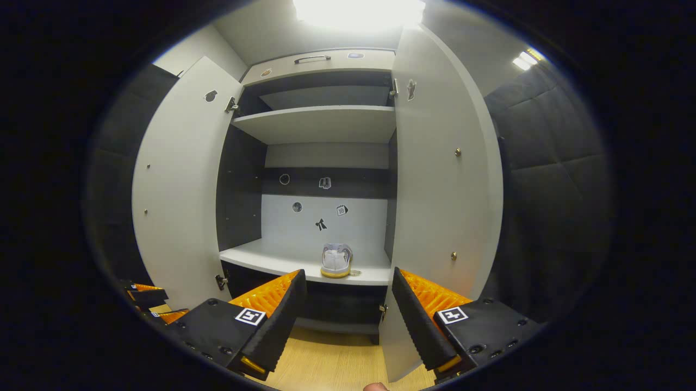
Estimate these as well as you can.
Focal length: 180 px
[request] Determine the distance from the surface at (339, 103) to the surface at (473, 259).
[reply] 68.4 cm
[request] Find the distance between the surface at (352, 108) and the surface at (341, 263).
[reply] 41.4 cm
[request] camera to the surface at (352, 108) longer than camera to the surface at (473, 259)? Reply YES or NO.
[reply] YES
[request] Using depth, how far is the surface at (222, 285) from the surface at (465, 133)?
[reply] 62.8 cm
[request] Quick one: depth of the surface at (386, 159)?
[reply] 61.5 cm
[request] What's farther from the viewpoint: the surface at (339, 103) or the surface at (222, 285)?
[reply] the surface at (339, 103)
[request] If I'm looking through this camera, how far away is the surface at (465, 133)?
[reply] 10.8 cm
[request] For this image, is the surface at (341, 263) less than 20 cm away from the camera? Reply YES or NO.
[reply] NO
